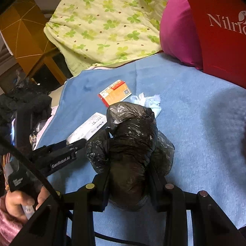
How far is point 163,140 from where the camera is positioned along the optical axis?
0.118 meters

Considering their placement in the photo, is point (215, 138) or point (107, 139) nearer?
point (107, 139)

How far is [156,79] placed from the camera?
1.100ft

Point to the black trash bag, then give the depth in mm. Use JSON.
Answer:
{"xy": [132, 136], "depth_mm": 104}

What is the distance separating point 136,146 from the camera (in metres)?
0.098

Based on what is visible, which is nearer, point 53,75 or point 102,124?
point 102,124

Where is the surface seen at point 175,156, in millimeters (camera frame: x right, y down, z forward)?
(80, 50, 161)

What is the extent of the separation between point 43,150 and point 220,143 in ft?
1.072

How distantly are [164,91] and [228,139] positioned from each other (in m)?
0.192

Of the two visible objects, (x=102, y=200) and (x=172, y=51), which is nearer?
(x=102, y=200)

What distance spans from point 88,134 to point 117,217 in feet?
0.528

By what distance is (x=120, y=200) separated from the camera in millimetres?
80

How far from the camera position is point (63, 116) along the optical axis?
52.4cm

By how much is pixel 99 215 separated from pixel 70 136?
6.90 inches

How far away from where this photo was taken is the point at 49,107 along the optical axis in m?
0.739

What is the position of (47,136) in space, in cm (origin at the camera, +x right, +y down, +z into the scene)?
(-36.2, 5.6, 46.9)

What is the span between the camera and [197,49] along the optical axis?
25.1 cm

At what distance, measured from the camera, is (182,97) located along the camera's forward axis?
23.9cm
